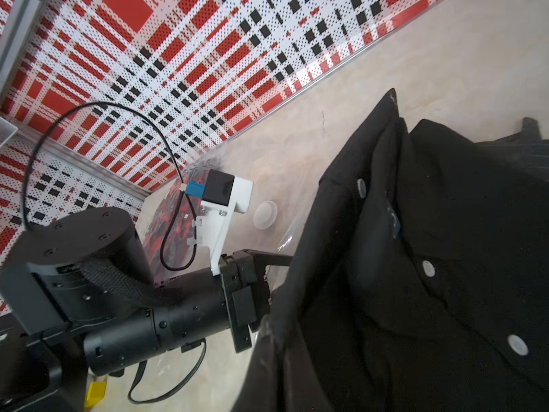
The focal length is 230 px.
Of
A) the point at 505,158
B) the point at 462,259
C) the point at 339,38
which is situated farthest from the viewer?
the point at 339,38

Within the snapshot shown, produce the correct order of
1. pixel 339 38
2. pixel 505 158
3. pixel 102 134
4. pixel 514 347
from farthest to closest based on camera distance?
pixel 102 134
pixel 339 38
pixel 505 158
pixel 514 347

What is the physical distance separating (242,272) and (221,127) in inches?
23.92

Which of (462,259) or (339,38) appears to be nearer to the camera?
(462,259)

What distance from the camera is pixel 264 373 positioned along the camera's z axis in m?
0.061

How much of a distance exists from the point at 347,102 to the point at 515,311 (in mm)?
392

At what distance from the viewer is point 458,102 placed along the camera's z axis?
31.9cm

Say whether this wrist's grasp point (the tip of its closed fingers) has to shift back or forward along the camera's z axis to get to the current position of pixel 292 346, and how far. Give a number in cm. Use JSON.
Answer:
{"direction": "back", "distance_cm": 2.2}

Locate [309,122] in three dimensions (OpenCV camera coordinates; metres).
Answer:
(0.077, -0.170, 0.500)

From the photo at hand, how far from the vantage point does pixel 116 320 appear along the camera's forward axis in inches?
6.73

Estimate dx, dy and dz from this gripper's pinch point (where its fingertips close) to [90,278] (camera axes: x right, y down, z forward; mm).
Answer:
(-112, -9, 44)

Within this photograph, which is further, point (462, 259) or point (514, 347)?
point (462, 259)

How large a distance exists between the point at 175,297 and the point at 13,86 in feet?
2.590

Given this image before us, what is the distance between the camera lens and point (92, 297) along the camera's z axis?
0.149 m

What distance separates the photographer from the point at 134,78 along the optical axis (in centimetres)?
58.5

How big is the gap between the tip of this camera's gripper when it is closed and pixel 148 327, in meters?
0.136

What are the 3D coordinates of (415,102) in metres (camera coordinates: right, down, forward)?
(0.223, -0.153, 0.362)

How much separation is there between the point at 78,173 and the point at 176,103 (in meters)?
0.444

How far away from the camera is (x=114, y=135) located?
28.23 inches

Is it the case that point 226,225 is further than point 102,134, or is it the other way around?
point 102,134

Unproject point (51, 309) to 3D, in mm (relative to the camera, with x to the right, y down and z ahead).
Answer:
(-140, 60, 146)

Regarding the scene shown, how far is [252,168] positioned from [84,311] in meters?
0.431

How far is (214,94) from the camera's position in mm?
629

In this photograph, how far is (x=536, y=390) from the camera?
15.3 centimetres

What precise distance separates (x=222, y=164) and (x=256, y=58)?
0.868ft

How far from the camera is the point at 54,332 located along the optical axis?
153 mm

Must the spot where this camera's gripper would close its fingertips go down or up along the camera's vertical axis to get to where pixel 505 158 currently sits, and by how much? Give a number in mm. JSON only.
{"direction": "up", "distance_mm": 94}
